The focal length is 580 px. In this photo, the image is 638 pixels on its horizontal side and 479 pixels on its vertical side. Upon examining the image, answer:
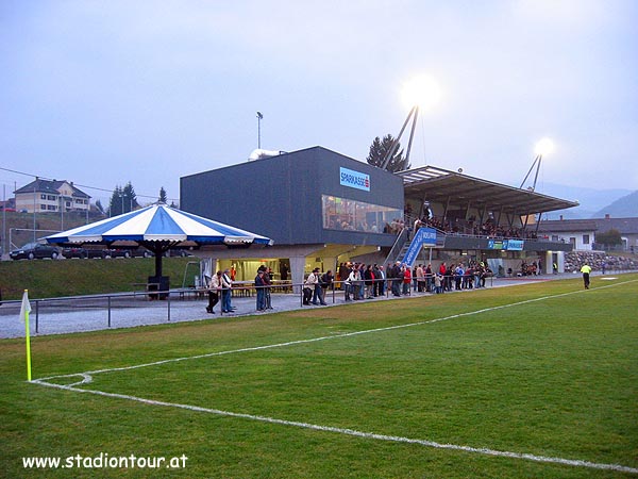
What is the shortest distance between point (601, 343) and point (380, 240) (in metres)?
29.0

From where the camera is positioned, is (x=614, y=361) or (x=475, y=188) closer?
(x=614, y=361)

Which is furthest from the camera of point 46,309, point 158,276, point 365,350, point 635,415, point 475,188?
point 475,188

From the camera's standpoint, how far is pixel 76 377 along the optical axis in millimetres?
9016

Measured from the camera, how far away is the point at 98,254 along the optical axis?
4466 cm

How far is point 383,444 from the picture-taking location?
551 cm

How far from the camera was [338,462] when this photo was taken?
5043 mm

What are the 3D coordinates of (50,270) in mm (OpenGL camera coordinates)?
(-16806, -1963, -36281)

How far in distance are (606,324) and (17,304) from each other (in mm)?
23485

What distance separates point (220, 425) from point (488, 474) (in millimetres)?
2865

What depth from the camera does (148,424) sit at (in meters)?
6.28

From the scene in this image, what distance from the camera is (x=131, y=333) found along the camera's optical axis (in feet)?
50.1

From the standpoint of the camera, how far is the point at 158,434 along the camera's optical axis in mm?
5891

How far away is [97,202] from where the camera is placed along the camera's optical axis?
75.0 m

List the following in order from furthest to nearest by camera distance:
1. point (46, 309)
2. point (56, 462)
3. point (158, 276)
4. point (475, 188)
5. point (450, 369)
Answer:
point (475, 188) > point (158, 276) > point (46, 309) > point (450, 369) > point (56, 462)

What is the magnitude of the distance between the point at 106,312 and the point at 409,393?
1728cm

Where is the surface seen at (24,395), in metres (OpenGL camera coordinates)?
(-3.92, -2.08, -7.73)

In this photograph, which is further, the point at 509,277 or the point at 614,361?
the point at 509,277

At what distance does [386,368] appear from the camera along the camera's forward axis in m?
9.30

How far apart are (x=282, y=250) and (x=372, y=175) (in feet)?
29.4

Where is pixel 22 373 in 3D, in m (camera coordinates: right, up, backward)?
(-4.83, -2.18, -9.46)

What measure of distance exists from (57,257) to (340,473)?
4238 cm
